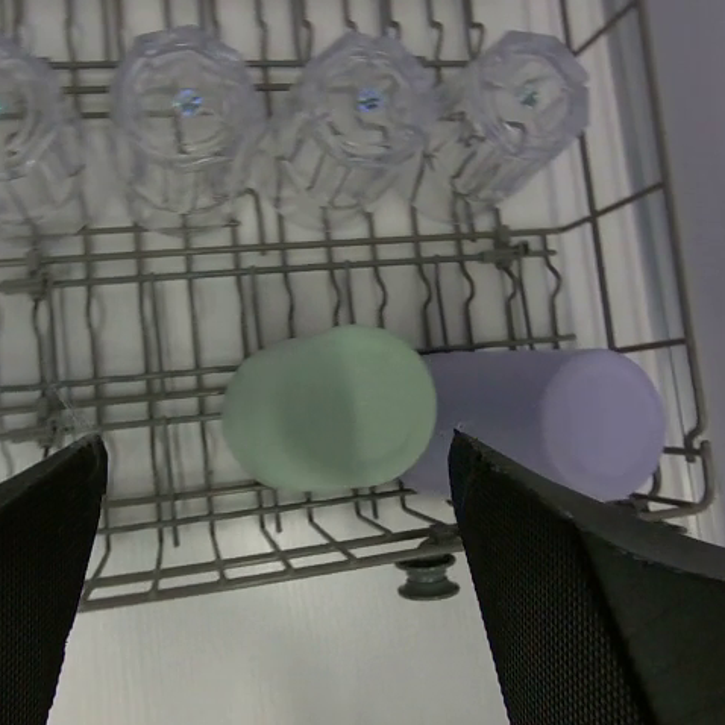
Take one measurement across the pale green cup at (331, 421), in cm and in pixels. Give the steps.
True size: about 5.8 cm
Edge pixels: (310, 337), (348, 489)
Apparent size = sqrt((348 - 310)^2 + (489 - 337)^2) = 157 px
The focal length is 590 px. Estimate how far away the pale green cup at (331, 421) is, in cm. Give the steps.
Depth = focal length * true size / apparent size = 590 * 5.8 / 157 = 21.8 cm
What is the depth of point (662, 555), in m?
0.073
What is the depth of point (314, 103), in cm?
27.8
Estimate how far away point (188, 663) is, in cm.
33.5
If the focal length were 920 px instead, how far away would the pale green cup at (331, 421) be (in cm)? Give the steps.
Depth = focal length * true size / apparent size = 920 * 5.8 / 157 = 34.0 cm
